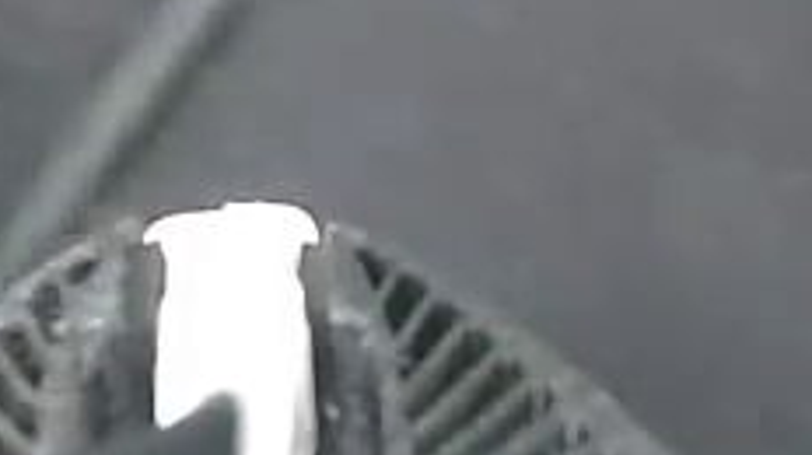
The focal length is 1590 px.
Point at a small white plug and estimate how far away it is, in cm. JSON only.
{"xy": [243, 386], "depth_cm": 12.1}
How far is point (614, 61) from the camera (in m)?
0.21
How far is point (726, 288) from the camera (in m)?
0.20
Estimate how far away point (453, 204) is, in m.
0.20
